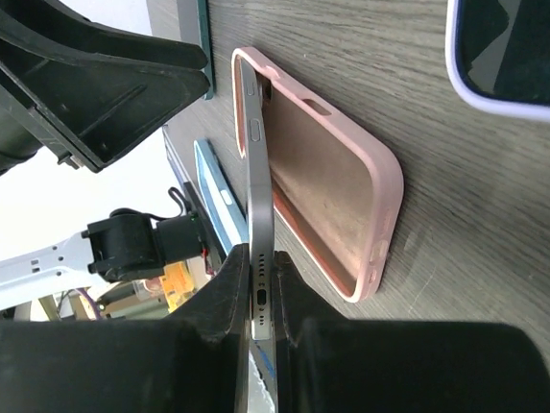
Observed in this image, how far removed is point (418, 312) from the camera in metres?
0.140

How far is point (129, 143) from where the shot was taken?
0.227 metres

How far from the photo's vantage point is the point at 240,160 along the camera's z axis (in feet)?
1.007

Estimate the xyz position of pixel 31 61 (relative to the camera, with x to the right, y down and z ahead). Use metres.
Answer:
(-0.126, -0.075, 0.192)

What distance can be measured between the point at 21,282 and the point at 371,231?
0.454 meters

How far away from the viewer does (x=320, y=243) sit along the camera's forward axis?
0.196 metres

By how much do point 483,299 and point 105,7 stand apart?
68.3 centimetres

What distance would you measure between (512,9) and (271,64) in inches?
5.36

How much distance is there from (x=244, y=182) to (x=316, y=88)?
0.500ft

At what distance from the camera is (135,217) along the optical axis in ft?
1.596

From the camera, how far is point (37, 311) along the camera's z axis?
0.729m

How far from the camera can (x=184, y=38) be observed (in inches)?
13.43

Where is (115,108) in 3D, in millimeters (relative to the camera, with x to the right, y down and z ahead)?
(-92, -57, 217)

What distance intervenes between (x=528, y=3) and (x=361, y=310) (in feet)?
0.460

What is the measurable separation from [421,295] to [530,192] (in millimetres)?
59

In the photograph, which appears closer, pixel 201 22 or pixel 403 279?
pixel 403 279

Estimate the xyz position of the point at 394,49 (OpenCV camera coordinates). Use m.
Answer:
(0.038, -0.050, 0.120)

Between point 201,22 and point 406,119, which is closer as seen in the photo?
point 406,119

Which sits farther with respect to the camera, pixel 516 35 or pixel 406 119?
pixel 406 119

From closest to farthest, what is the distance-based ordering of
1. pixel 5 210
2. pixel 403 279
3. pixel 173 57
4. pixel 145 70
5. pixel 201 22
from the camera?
pixel 403 279, pixel 145 70, pixel 173 57, pixel 201 22, pixel 5 210

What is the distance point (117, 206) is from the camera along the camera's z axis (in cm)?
80.5

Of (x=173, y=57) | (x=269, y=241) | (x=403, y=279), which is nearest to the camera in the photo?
(x=269, y=241)

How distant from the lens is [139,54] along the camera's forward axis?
25.5 centimetres
